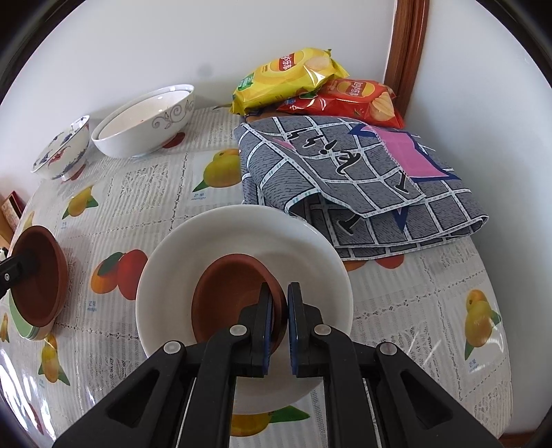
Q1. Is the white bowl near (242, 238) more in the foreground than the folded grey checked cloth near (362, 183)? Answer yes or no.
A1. Yes.

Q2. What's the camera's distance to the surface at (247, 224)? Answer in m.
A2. 0.14

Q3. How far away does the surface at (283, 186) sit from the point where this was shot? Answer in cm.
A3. 13

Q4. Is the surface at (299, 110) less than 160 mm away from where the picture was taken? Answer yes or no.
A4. No.

